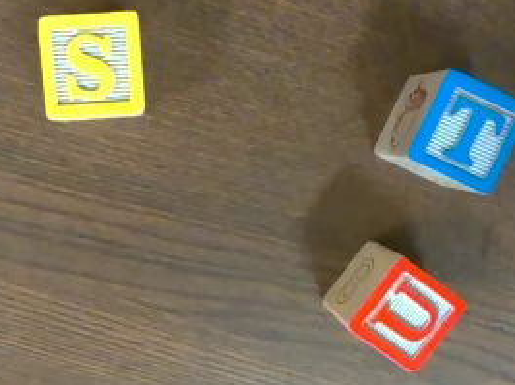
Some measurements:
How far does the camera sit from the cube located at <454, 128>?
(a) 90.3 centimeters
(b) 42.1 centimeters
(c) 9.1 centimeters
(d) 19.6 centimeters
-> (d) 19.6 centimeters
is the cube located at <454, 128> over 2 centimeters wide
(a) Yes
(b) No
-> (a) Yes
